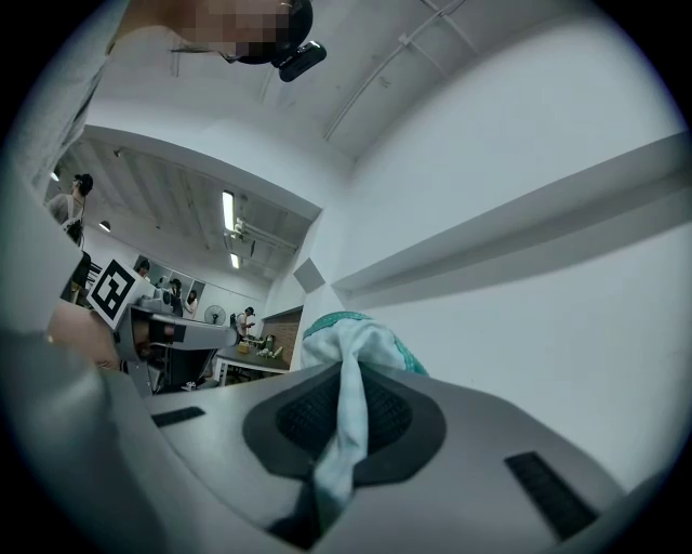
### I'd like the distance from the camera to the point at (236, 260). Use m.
Approx. 4.439m

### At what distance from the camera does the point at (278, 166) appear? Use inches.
Approx. 46.6in

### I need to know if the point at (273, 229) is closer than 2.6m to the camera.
No

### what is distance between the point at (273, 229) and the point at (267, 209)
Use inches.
Approx. 24.2in

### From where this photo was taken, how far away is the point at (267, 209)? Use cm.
Approx. 271.9cm

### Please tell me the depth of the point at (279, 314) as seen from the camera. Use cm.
Approx. 270.9cm

